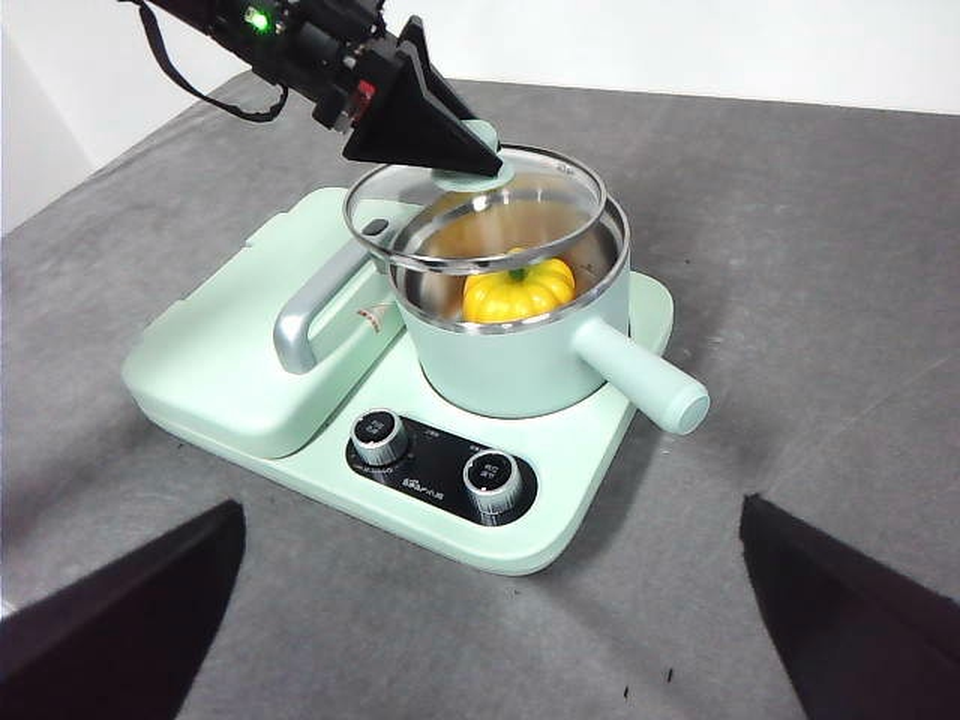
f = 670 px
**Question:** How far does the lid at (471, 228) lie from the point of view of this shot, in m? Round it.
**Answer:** 0.42 m.

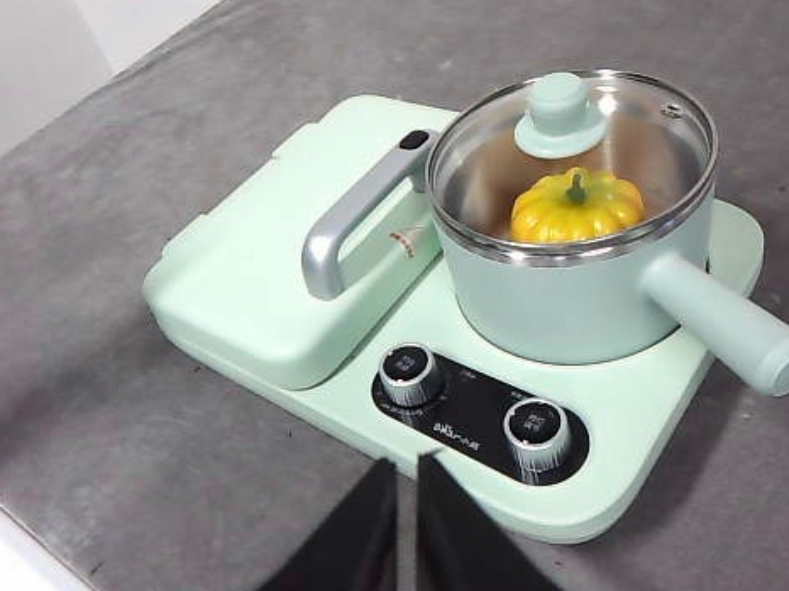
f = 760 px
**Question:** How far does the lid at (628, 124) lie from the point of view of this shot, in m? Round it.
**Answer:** 0.44 m.

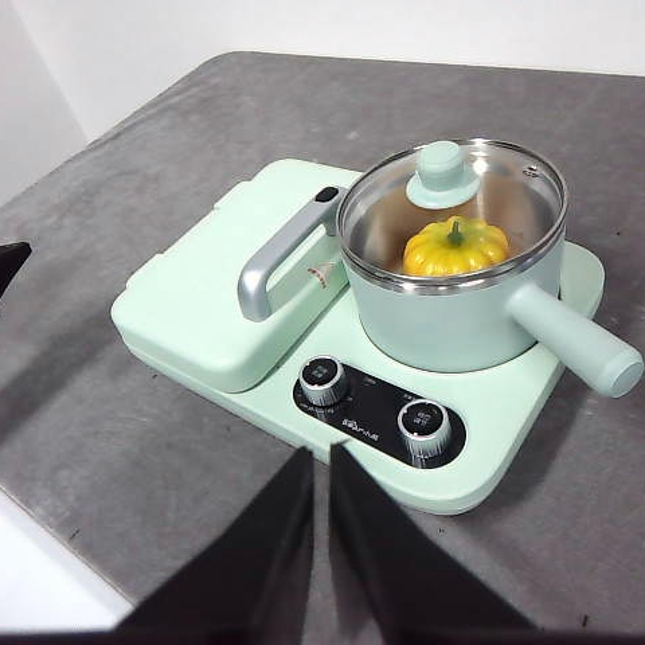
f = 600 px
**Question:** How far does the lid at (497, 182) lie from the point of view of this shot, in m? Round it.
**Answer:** 0.44 m.

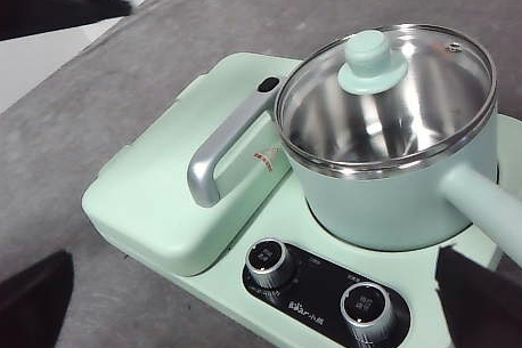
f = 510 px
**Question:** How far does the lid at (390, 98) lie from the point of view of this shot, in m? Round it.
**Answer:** 0.36 m.

